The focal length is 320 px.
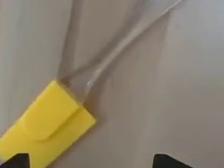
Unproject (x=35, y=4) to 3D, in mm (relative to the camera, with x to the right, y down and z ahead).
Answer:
(-41, -42, 168)

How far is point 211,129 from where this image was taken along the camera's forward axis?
6.73 inches

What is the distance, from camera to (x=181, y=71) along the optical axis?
0.168 m

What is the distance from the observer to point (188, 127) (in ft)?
0.563

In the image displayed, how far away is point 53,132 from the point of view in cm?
17.2

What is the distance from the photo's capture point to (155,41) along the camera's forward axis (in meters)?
0.166

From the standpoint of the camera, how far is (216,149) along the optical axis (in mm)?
172

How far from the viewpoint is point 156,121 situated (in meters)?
0.173

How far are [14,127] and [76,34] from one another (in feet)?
0.206

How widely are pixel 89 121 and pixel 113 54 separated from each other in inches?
1.46

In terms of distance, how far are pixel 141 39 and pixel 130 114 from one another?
0.039m

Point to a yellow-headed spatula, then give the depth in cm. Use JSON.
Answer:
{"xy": [46, 125], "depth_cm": 17.1}

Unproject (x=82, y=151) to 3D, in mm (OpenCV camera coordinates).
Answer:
(-17, 38, 179)

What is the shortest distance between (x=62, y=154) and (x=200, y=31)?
0.320 ft

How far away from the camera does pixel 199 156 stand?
173 mm
